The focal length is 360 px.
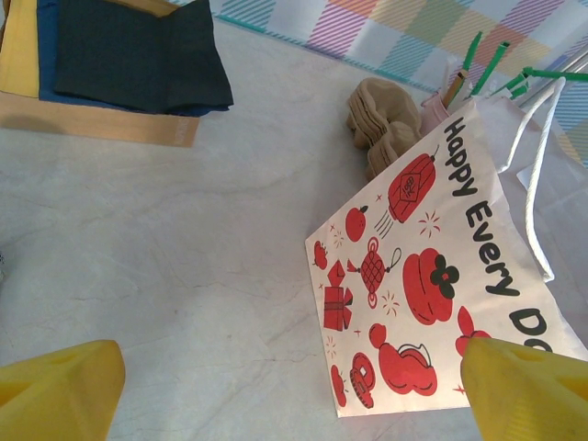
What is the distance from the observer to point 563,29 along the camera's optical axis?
75.3cm

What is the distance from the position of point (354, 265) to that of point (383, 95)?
35.3 centimetres

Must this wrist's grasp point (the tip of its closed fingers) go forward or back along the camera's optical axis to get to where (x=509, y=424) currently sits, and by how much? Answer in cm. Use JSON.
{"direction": "back", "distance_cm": 1.7}

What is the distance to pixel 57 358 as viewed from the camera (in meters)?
0.080

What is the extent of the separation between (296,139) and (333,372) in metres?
0.339

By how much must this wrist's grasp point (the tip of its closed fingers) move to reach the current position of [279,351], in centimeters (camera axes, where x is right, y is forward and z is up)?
(-1.1, 29.9, -10.6)

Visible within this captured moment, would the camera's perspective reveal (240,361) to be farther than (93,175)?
No

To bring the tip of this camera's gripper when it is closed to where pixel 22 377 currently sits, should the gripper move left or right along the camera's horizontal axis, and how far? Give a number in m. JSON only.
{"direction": "left", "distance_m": 0.053}

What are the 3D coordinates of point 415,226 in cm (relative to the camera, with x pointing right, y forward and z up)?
(10.2, 28.9, -0.4)

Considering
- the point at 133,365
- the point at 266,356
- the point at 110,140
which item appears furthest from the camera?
the point at 110,140

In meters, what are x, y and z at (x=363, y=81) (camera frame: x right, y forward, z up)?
(0.118, 0.568, 0.222)

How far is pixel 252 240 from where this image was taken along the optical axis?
44.3 centimetres

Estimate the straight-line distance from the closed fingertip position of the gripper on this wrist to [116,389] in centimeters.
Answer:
4.5

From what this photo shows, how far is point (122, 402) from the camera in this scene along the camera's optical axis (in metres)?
0.312

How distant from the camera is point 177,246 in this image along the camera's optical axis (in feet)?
1.311

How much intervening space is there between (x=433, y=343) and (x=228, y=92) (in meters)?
0.347

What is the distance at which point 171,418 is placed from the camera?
1.056 feet

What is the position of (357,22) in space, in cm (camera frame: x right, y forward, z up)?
(13.3, 68.9, 38.3)

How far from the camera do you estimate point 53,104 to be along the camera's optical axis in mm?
362

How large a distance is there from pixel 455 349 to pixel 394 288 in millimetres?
71

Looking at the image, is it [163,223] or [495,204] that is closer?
[495,204]

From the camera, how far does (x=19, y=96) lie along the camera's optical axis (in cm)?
34.7

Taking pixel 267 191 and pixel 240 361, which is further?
pixel 267 191

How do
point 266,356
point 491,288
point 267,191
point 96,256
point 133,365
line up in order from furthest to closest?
point 267,191 > point 266,356 > point 96,256 > point 133,365 > point 491,288

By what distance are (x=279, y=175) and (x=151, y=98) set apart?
19.1 cm

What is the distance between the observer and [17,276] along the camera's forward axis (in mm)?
324

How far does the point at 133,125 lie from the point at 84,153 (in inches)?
2.51
